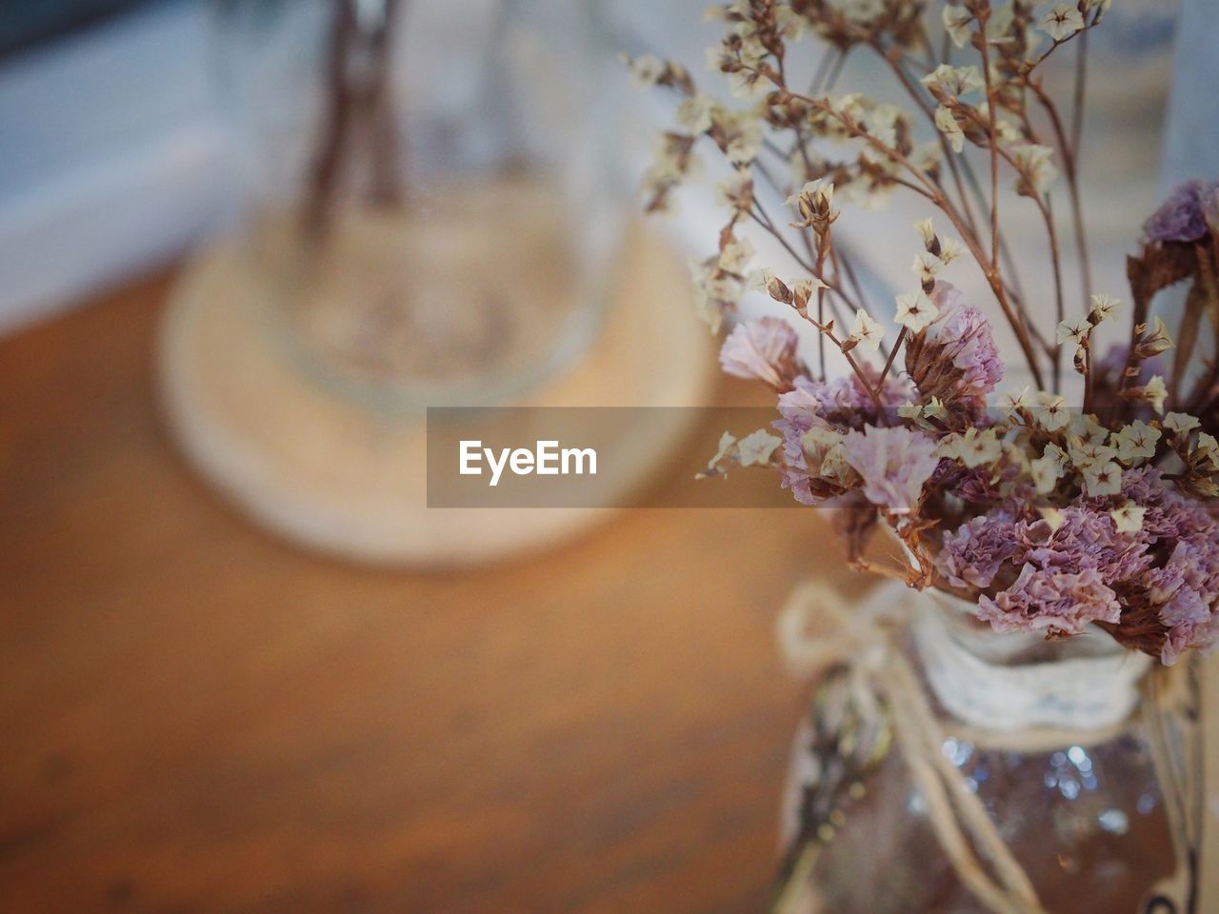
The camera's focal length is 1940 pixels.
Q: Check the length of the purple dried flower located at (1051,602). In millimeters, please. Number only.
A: 17
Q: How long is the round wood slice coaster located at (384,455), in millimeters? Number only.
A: 107
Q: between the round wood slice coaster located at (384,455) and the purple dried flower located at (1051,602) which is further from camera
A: round wood slice coaster
